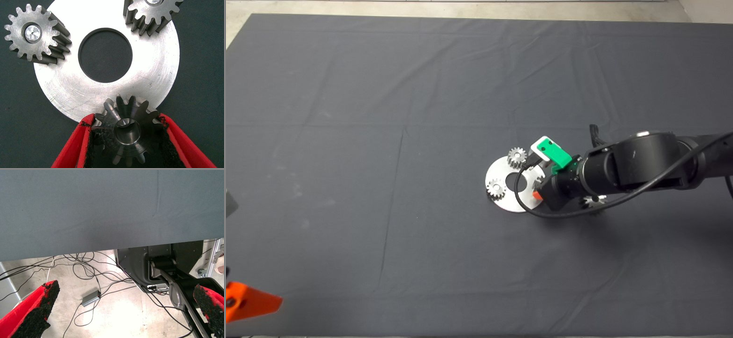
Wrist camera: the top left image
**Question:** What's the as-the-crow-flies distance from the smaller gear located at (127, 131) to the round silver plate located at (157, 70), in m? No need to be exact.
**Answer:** My estimate is 0.07 m.

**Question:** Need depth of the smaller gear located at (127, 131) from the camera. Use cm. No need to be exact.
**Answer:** That's 9 cm.

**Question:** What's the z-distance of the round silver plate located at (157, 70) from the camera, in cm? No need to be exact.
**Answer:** It's roughly 13 cm from the lens.

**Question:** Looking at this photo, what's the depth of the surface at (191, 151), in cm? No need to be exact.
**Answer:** I'd estimate 6 cm.

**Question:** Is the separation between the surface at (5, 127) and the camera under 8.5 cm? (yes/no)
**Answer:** no

